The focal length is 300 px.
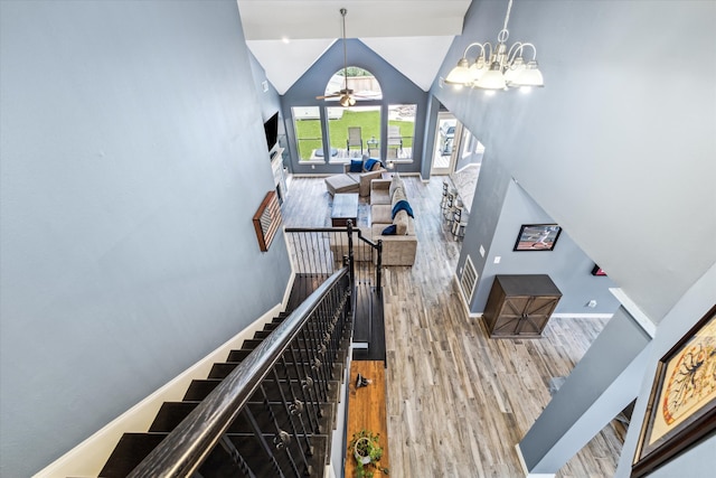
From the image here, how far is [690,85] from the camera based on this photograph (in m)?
1.66

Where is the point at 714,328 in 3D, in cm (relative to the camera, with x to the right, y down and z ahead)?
(135, 34, 112)

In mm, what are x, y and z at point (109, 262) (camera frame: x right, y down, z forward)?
(-1403, 132, 1669)

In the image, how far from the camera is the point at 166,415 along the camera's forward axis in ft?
6.61

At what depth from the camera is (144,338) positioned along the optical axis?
1942mm

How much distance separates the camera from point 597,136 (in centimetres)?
230

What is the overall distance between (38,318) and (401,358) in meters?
4.13

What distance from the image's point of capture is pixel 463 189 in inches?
294

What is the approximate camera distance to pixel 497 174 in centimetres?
402

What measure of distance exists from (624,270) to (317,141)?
30.2ft

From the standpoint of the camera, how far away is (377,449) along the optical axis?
9.52 ft

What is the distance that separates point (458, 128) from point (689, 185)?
7524 millimetres

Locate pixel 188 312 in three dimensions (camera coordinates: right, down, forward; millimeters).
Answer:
(-1340, 584, 2340)

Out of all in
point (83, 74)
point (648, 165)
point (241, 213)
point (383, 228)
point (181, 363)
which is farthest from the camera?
point (383, 228)

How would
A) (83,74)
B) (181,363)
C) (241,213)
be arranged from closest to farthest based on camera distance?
(83,74)
(181,363)
(241,213)

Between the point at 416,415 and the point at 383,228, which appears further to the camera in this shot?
the point at 383,228

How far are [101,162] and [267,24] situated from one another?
452 centimetres

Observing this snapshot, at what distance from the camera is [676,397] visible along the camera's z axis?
48.0 inches

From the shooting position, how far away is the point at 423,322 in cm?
516

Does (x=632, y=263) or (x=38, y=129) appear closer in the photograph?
(x=38, y=129)

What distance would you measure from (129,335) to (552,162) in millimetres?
3692

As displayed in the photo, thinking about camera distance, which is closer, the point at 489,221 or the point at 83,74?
the point at 83,74

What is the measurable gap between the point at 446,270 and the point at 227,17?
215 inches
